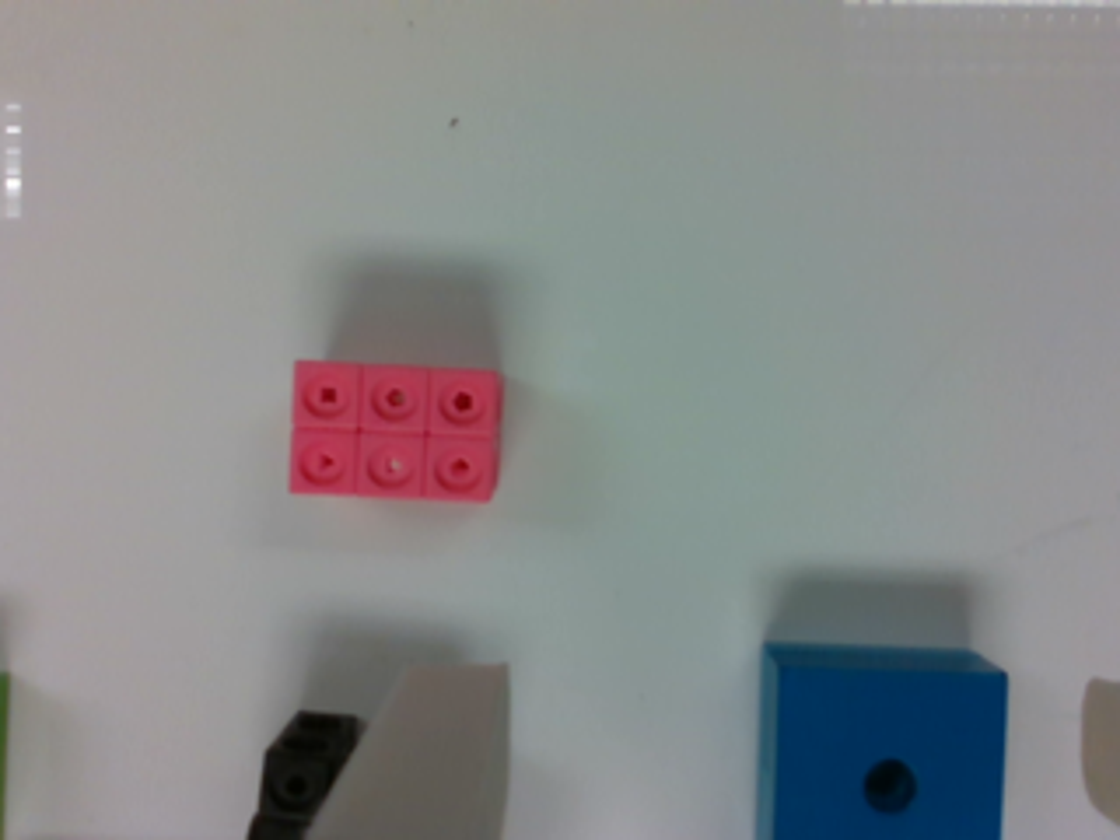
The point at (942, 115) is 0 inches above the tabletop.
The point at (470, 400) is 1 inch above the tabletop.
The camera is 14 inches above the tabletop.
